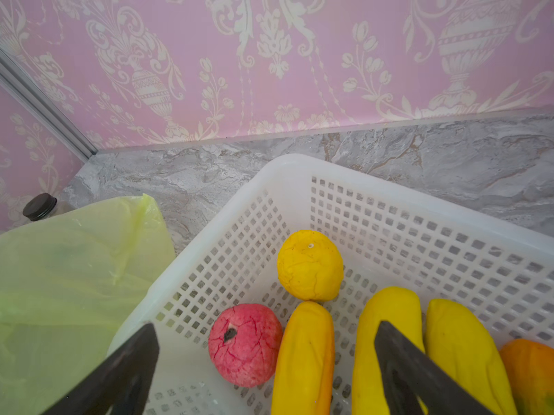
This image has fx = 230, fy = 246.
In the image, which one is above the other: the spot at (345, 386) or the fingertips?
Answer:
The fingertips
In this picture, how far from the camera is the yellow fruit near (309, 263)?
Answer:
Around 9.0 inches
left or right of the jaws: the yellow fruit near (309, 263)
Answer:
Right
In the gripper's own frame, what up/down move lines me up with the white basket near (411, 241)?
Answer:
Down by 2.0 inches
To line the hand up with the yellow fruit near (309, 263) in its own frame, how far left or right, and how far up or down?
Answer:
Right by 1.9 inches / down by 2.6 inches
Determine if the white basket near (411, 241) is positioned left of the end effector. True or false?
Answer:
False
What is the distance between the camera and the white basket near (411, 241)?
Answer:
Around 9.2 inches
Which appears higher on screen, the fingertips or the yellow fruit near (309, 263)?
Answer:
The yellow fruit near (309, 263)
